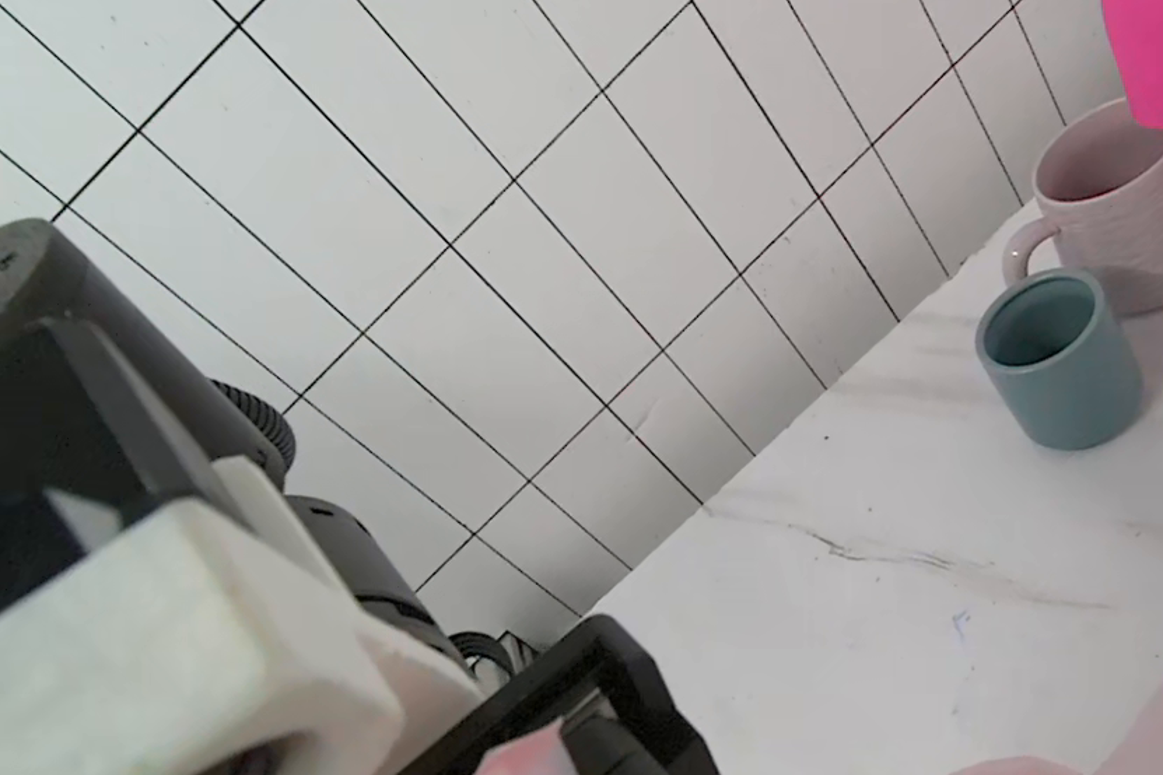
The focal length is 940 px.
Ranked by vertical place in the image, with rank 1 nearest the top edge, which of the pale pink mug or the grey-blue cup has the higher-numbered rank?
The grey-blue cup

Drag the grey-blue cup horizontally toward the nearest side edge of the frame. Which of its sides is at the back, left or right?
Left

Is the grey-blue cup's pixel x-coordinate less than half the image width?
No

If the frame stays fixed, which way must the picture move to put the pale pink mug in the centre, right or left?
Left

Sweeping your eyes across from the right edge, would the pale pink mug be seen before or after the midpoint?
Before

